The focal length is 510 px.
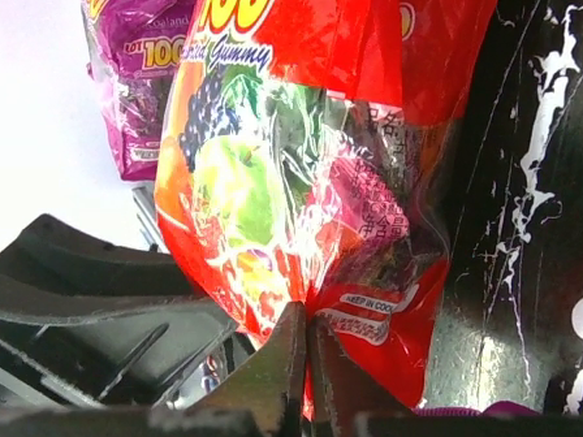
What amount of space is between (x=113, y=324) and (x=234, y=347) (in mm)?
277

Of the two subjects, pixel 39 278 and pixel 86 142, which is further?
pixel 86 142

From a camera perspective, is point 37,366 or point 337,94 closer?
point 337,94

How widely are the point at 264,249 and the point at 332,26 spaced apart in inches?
2.37

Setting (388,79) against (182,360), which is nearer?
(388,79)

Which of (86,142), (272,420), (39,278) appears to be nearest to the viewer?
(272,420)

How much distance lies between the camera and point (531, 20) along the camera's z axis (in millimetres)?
140

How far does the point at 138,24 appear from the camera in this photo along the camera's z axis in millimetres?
310

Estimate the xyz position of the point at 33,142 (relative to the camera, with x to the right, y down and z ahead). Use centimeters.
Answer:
(-35.7, -10.4, 72.6)

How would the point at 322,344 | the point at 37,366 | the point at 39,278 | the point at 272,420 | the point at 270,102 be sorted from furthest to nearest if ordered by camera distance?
1. the point at 39,278
2. the point at 37,366
3. the point at 270,102
4. the point at 322,344
5. the point at 272,420

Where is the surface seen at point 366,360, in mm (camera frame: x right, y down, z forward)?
(22, 43, 149)

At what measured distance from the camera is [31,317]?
218 mm

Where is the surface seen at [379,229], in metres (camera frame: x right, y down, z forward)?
(0.022, 0.003, 0.129)

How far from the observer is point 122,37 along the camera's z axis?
31.3cm

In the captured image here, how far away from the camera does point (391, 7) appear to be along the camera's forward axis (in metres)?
0.12

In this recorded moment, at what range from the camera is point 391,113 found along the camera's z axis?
0.12 metres

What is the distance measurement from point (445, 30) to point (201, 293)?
0.15 metres

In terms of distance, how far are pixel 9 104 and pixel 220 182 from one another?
2.166ft

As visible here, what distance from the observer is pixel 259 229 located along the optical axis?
0.470 feet

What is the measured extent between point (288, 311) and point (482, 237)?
7.9 centimetres

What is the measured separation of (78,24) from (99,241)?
53.0 cm

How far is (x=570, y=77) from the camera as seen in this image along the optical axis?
0.13 metres

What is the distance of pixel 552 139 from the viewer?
14.1 cm
